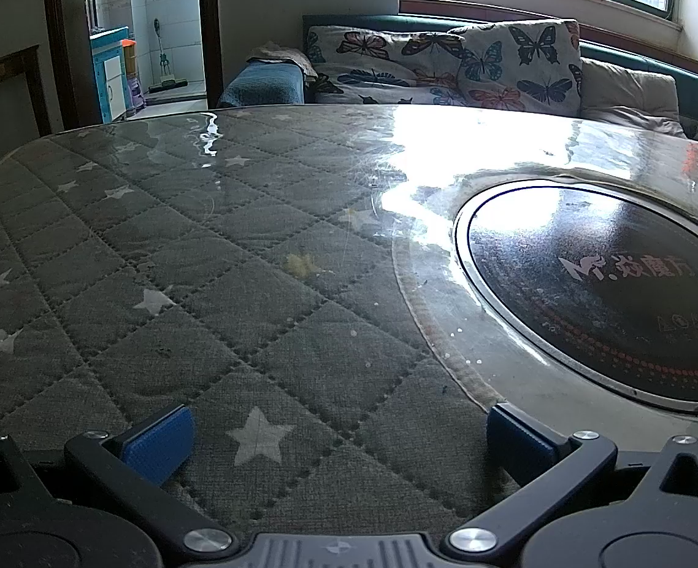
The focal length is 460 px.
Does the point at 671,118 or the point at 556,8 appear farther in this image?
the point at 556,8

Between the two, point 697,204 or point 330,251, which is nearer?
point 330,251

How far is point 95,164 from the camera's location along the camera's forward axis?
39.3cm

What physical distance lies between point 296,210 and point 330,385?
0.151 m

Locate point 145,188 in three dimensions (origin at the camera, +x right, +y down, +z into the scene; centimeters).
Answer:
(-16.4, -7.8, 33.7)

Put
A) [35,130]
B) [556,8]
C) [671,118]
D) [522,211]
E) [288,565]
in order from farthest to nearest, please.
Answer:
[556,8]
[35,130]
[671,118]
[522,211]
[288,565]

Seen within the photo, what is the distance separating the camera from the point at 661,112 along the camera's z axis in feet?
5.315

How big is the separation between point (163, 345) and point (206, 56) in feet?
6.551

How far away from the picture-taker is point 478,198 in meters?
0.325

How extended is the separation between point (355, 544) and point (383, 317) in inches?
6.06

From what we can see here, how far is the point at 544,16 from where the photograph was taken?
6.502ft

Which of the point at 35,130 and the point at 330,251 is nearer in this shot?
the point at 330,251

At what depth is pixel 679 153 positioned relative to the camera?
1.593 feet

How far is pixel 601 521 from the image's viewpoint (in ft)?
0.204

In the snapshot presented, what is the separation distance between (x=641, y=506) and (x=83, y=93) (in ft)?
8.316

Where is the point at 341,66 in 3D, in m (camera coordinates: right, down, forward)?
(-0.026, -0.823, 1.594)

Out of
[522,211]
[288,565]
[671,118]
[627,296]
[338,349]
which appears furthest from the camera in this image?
[671,118]

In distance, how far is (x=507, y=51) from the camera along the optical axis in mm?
1577

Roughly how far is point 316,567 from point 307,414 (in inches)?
4.37

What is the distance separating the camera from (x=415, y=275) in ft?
0.802

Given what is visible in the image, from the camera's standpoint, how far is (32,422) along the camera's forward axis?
15.5 cm

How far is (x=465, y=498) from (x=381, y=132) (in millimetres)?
372

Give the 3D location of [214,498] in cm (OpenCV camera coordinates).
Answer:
(-4.6, 7.3, 13.8)
